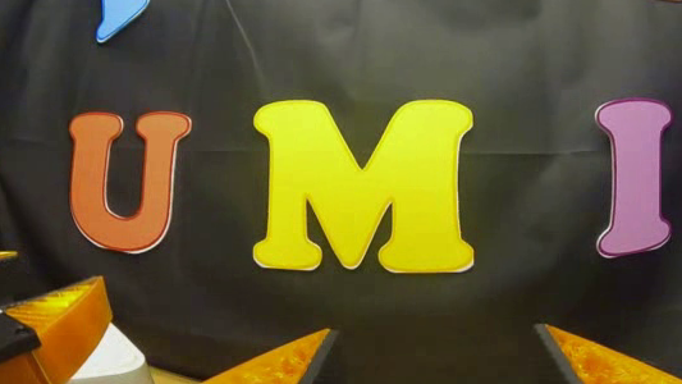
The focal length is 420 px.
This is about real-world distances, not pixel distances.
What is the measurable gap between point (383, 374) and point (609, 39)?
82.6cm

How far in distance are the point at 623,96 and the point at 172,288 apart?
91.3cm

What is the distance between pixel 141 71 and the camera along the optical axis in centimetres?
72.0

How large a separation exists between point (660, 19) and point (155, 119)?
103.0 centimetres

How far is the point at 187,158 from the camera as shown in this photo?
2.308 ft

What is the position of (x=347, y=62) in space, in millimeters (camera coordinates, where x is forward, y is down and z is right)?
(663, -247, 4)

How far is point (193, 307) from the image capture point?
706 mm

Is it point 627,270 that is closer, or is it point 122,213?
point 627,270

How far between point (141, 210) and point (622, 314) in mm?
908

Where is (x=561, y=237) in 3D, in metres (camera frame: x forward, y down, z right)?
(0.580, 0.090, 0.345)

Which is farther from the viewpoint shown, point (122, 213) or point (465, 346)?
point (122, 213)

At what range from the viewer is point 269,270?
67.2 cm

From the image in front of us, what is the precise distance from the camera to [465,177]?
24.04 inches

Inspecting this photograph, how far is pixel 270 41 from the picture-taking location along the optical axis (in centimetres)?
68.9

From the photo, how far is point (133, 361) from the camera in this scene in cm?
37.7

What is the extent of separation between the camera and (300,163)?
2.165 feet

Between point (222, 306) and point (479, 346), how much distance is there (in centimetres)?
45.5

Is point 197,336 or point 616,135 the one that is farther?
point 197,336

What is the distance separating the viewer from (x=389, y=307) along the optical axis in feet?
2.091

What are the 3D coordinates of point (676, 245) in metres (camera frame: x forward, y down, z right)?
(0.545, 0.129, 0.585)

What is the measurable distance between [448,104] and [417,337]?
1.449 feet
